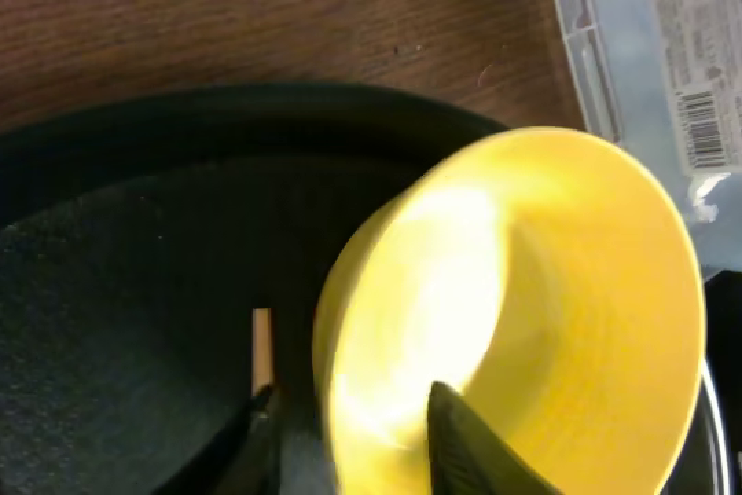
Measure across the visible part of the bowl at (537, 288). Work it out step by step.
Physical size ~ 11.1 cm
Edge pixels: (316, 311), (705, 311)
Size in pixels = 705 - 316 = 389 px
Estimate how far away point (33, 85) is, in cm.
11.0
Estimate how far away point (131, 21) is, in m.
0.12
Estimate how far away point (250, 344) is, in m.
0.13
